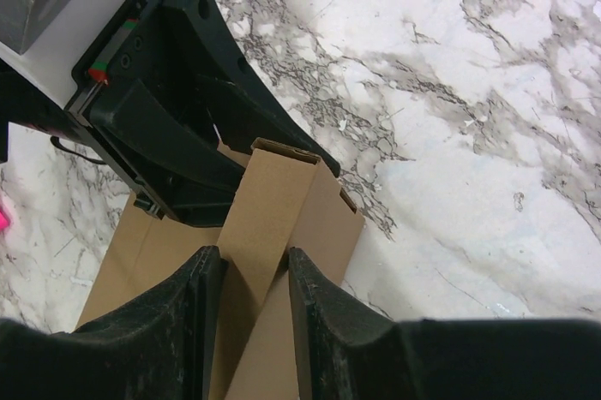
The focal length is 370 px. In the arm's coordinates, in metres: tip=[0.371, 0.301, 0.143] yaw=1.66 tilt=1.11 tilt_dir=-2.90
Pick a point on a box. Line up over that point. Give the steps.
Box: at (293, 210)
Going straight down, the gripper lands at: (254, 254)
Gap right in the image ≈ 0.017 m
Gap up in the image ≈ 0.017 m
Image right, in the arm's axes = (cos(yaw), sin(yaw)) = (cos(1.66), sin(1.66)) = (-0.089, 0.996)
Image up, in the arm's axes = (-sin(yaw), cos(yaw)) = (-0.996, -0.089)
Move = gap right × image right + gap up × image up = 0.017 × (-0.089, 0.996) + 0.017 × (-0.996, -0.089) = (-0.018, 0.015) m
New position = tip + move = (0.371, 0.301) + (-0.018, 0.015) = (0.353, 0.316) m
Distance to move = √((-0.018)² + 0.015²) = 0.023 m
Lined up before moving (within 0.02 m)? 0.023 ≥ 0.02, so no
